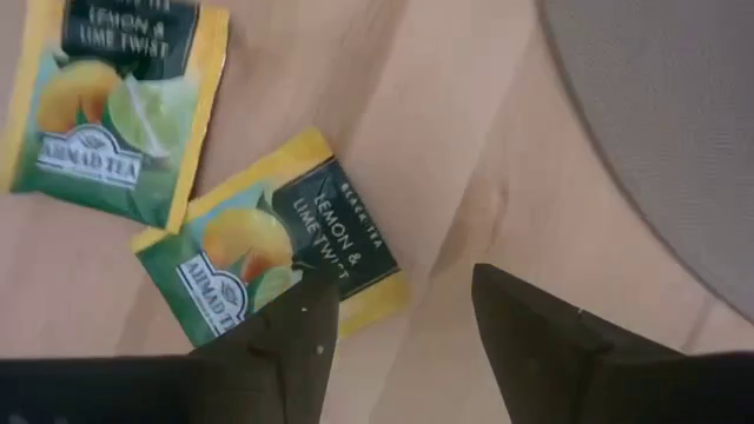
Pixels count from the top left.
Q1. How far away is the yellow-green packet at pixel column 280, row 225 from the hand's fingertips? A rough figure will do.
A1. around 48 millimetres

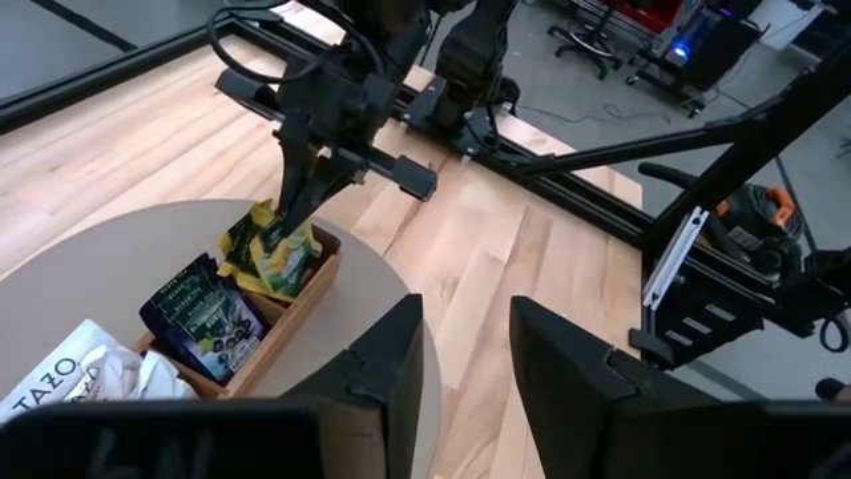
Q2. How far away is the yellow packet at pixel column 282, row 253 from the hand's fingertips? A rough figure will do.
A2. around 305 millimetres

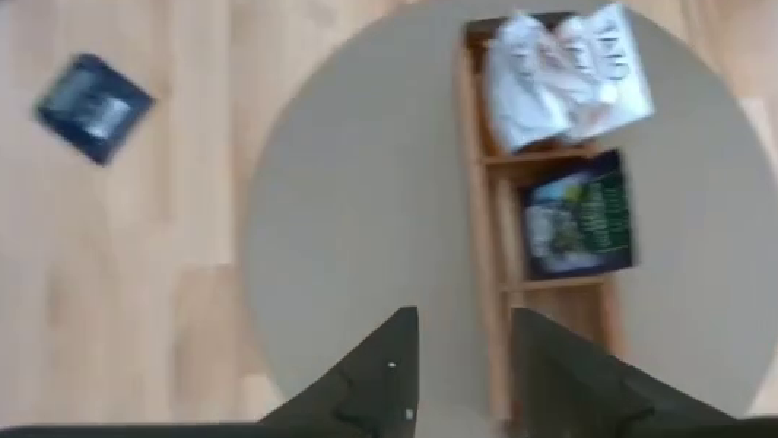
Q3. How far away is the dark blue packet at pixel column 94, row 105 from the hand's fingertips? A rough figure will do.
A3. around 381 millimetres

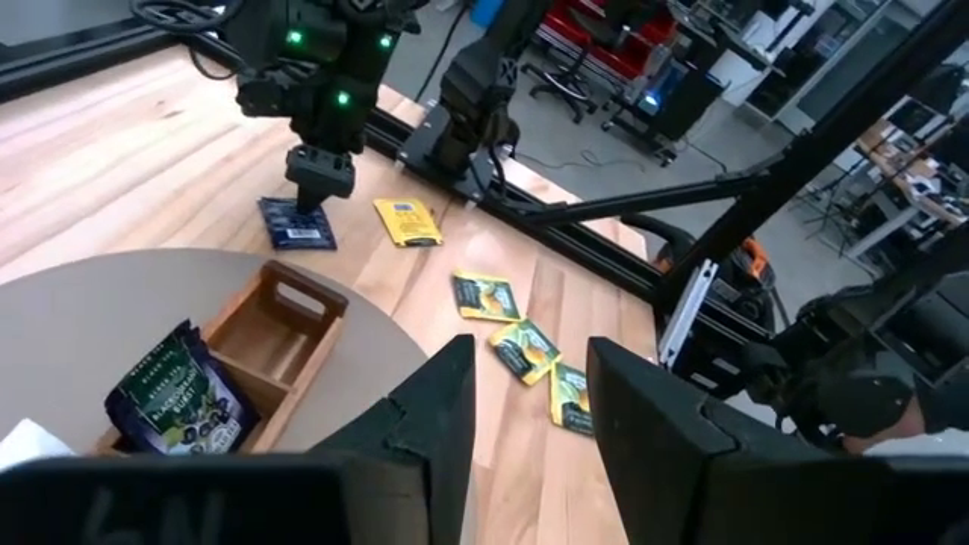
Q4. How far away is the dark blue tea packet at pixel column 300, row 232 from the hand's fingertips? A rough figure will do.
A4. around 432 millimetres

